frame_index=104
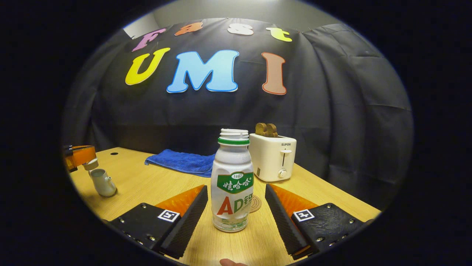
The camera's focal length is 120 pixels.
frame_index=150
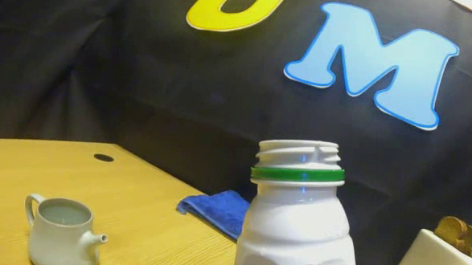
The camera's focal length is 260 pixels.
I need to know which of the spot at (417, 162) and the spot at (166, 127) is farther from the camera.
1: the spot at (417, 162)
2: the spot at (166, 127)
2
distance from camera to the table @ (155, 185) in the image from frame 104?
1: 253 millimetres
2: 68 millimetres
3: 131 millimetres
1
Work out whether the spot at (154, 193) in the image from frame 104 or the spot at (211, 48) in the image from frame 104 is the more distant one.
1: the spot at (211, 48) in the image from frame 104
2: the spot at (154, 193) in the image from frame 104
1
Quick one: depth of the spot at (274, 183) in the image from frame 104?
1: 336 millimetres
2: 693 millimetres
1
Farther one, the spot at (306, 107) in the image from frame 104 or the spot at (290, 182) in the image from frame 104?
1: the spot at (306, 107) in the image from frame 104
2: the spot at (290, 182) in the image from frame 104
1
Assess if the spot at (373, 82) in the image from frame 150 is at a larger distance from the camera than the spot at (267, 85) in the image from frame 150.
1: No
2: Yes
1
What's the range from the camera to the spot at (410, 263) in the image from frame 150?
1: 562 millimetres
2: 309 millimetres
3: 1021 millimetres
2
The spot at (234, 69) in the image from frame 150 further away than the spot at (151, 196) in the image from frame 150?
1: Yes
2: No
1
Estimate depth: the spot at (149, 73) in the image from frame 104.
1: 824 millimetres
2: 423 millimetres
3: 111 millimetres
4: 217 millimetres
2
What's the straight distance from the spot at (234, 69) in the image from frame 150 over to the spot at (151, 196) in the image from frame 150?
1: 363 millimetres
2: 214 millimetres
1
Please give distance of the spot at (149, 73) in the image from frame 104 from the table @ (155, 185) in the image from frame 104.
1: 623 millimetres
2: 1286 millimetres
1
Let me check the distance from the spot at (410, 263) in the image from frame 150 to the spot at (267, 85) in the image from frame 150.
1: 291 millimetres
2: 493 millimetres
2
